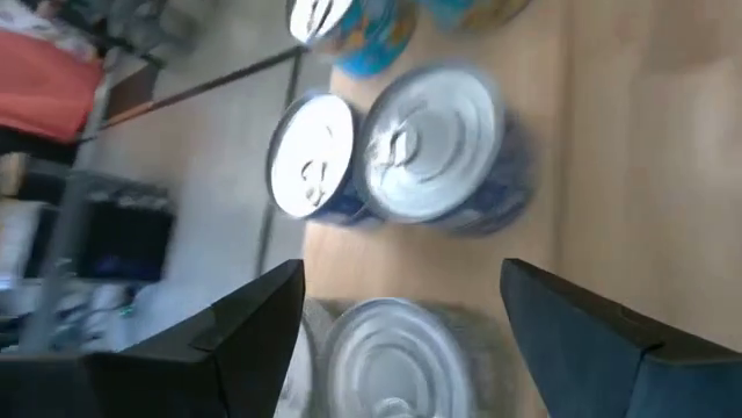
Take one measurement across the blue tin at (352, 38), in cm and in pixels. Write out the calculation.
Actual span ≈ 8.5 cm
Edges: (297, 38), (409, 38)
Span in pixels = 409 - 297 = 112 px
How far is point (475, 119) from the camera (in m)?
0.167
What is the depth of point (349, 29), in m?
0.256
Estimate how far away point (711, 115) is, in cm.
20.2
